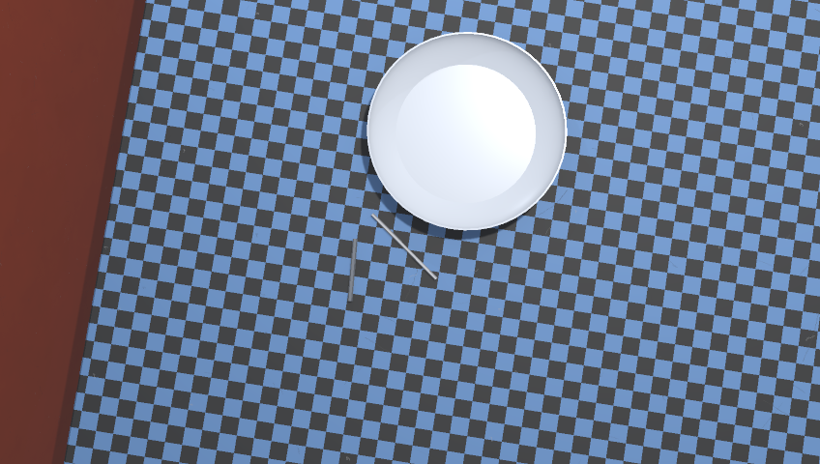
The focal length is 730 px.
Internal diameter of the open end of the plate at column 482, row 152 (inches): 6.8 inches
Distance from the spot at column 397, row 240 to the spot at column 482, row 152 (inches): 4.3 inches
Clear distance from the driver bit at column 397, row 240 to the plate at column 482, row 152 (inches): 1.1 inches
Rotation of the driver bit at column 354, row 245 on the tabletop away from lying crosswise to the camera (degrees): 85°
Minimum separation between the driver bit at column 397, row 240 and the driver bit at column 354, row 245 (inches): 0.9 inches
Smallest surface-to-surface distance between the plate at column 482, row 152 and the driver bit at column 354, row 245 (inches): 2.0 inches
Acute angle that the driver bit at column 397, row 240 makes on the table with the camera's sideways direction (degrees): 45°
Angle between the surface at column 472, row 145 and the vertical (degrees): 90°
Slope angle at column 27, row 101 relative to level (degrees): 90°
